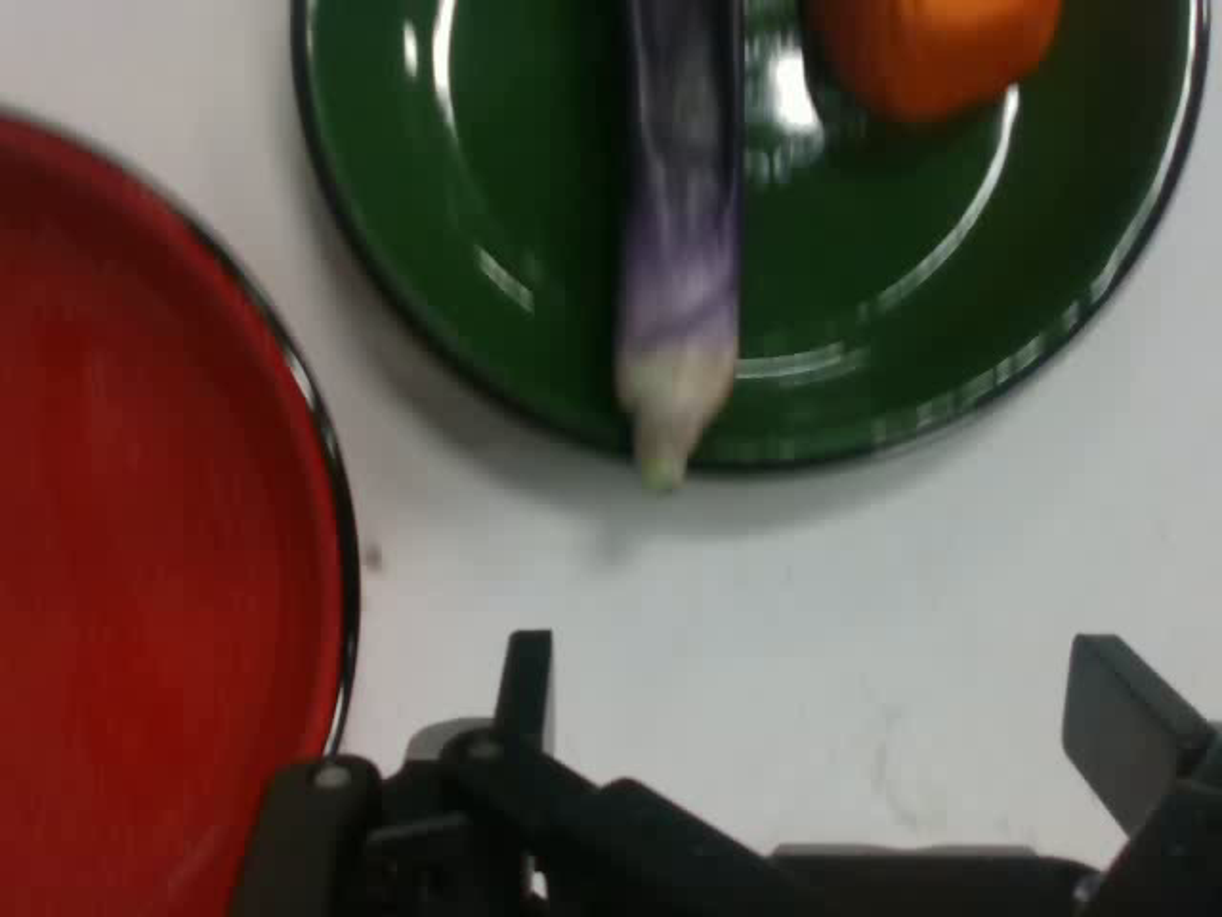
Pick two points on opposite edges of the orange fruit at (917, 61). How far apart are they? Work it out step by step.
True size ≈ 4.9 cm
Edges: (833, 61), (1037, 61)
Apparent size = 1037 − 833 = 204 px
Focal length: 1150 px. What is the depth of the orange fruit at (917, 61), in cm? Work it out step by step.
Depth = focal length × true size / apparent size = 1150 × 4.9 / 204 = 27.6 cm
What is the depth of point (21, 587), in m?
0.31
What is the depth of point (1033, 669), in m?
0.31
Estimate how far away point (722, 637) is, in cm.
30.8
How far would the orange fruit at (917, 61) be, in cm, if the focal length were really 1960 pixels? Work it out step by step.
Depth = focal length × true size / apparent size = 1960 × 4.9 / 204 = 47.1 cm
